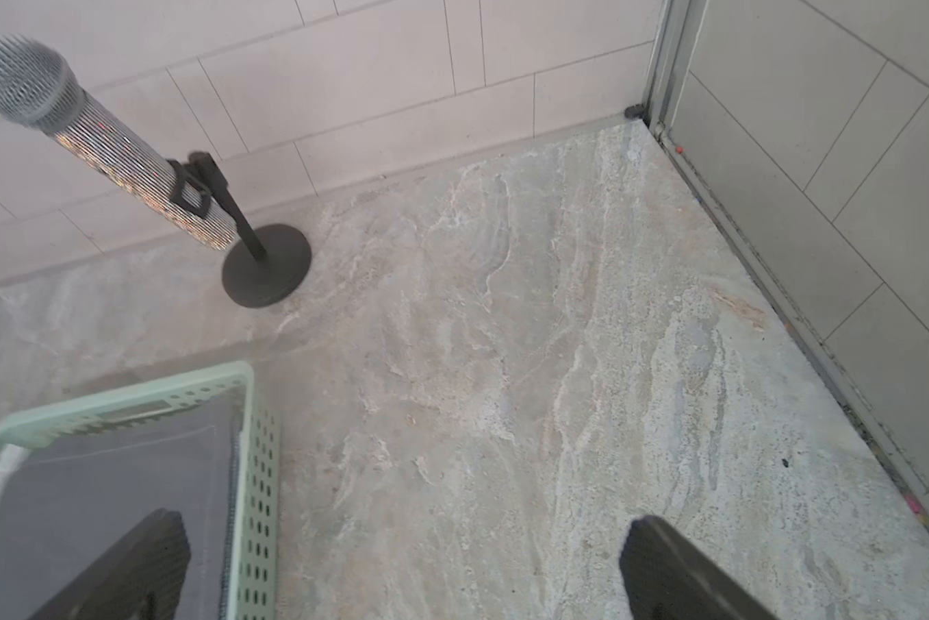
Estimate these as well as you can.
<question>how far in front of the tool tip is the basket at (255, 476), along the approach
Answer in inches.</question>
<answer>7.6 in</answer>
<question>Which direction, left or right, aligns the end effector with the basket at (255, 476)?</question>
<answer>Left</answer>
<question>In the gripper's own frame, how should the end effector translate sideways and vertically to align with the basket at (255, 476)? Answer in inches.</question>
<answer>Left by 4.8 in / down by 8.6 in</answer>
